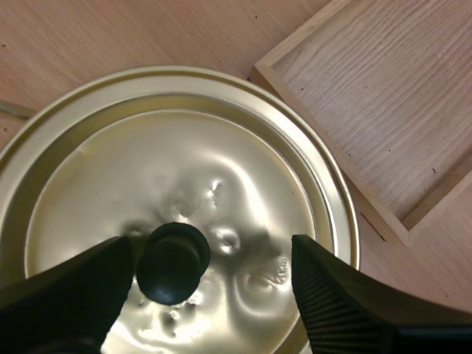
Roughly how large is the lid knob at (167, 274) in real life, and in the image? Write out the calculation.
Physical size ~ 3.3 cm
Endpoints: (155, 302), (190, 225)
Apparent size = sqrt((190 - 155)**2 + (302 - 225)**2) = 85 px
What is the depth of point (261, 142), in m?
0.138
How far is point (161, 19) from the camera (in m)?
0.201
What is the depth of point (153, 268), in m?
0.099
